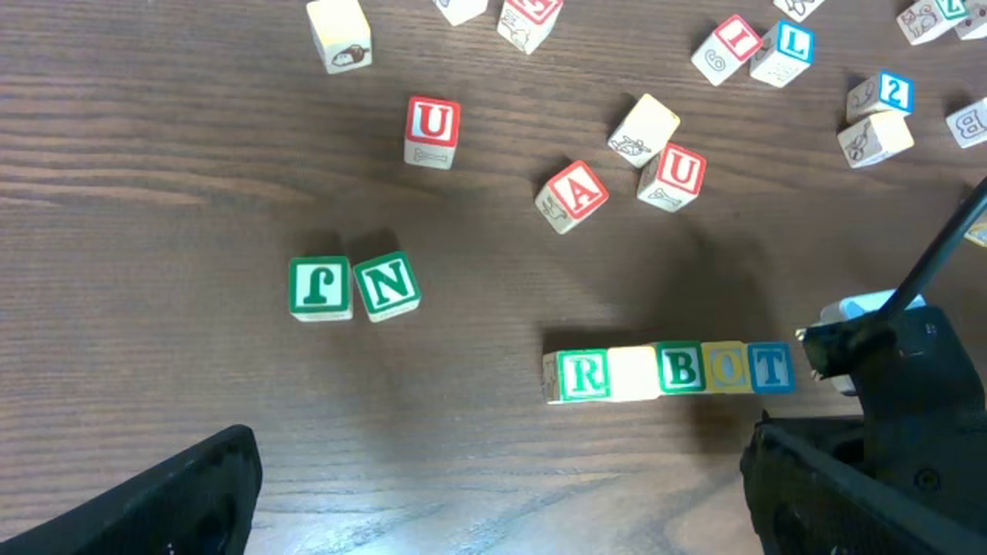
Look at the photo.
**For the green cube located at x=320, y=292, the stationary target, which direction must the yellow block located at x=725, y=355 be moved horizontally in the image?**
left

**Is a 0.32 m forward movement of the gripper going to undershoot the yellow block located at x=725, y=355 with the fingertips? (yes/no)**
no

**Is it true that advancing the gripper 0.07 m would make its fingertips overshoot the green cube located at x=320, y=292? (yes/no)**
no

